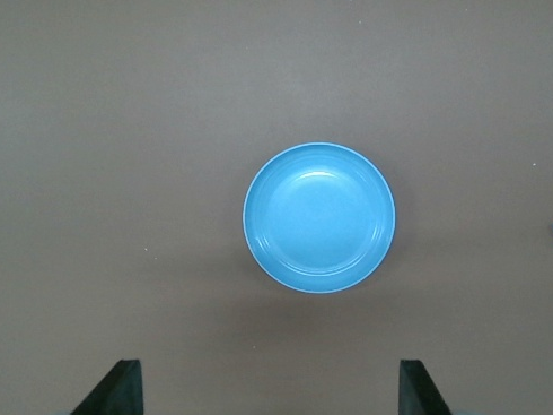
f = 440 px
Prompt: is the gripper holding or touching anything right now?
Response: no, there's nothing between the gripper's fingers.

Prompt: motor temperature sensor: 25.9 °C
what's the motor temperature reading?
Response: 25.9 °c

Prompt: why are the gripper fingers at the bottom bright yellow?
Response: they're not yellow, they're dark

Prompt: Relative to where the hand is now, is the blue plate located at (319, 217) left or right?
Response: right

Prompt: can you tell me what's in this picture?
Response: a round blue plate sits on a plain grey-brown surface, with two dark gripper fingers at the bottom edge.

